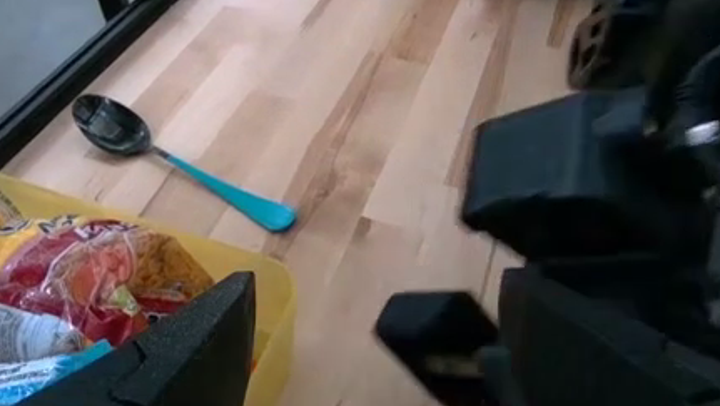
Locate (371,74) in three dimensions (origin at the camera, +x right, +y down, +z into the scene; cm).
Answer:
(0.9, -10.9, 45.8)

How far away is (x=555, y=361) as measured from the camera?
0.087m

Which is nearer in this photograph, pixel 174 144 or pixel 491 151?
pixel 491 151

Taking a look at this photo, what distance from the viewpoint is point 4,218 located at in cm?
27.8

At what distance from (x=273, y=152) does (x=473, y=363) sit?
23.8 centimetres

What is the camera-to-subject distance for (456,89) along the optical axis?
0.442 meters

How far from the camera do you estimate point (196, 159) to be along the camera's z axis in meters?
0.397

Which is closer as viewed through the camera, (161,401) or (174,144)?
(161,401)

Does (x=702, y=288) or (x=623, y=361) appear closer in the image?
(x=623, y=361)

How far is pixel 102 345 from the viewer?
0.584 feet

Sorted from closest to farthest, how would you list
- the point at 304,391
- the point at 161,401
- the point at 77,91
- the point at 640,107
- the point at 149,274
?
the point at 161,401, the point at 640,107, the point at 149,274, the point at 304,391, the point at 77,91

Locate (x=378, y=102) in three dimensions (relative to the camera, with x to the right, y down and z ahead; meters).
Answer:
(0.014, -0.080, 0.434)

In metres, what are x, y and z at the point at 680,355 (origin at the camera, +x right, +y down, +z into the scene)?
(0.042, 0.020, 0.072)

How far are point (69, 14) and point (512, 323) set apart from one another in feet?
8.624

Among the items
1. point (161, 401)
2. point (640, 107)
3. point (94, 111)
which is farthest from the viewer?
point (94, 111)

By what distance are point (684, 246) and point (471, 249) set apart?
19.8cm

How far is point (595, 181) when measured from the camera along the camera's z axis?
136mm

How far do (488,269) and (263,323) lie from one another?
0.461 feet

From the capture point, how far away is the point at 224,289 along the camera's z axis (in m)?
0.094

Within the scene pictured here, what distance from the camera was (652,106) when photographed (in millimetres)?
133

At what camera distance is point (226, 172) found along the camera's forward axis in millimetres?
388

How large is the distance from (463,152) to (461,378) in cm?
20.6

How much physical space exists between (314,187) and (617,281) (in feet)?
0.810
